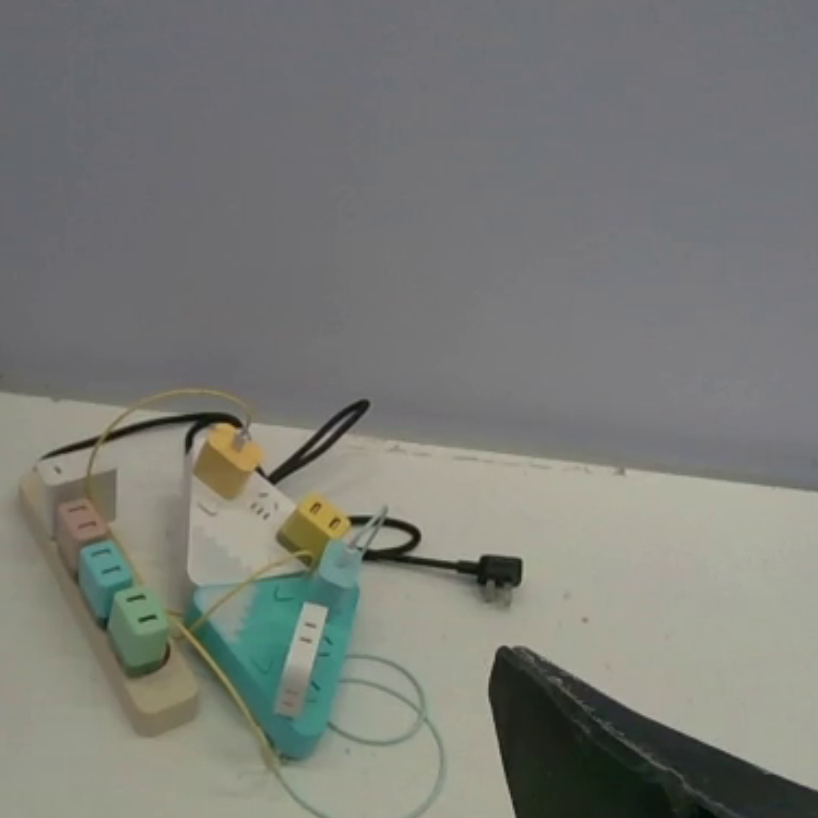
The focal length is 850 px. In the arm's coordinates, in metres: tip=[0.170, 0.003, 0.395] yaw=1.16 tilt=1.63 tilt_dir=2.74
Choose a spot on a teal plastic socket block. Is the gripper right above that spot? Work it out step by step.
Teal plastic socket block: at (138, 627)
Going straight down, the gripper lands: below the image
Gap right in the image ≈ -0.041 m
Gap up in the image ≈ 0.246 m
Image right, in the arm's axes = (cos(yaw), sin(yaw)) = (cos(1.16), sin(1.16)) = (0.399, 0.917)
Image up, in the arm's axes = (-sin(yaw), cos(yaw)) = (-0.917, 0.399)
Move = gap right * image right + gap up * image up = -0.041 * (0.399, 0.917) + 0.246 * (-0.917, 0.399) = (-0.242, 0.061) m
New position = tip + move = (0.170, 0.003) + (-0.242, 0.061) = (-0.072, 0.064) m
Length of the move = sqrt((-0.242)^2 + 0.061^2) = 0.250 m
Lined up (within 0.02 m)? 0.250 >= 0.02, so no
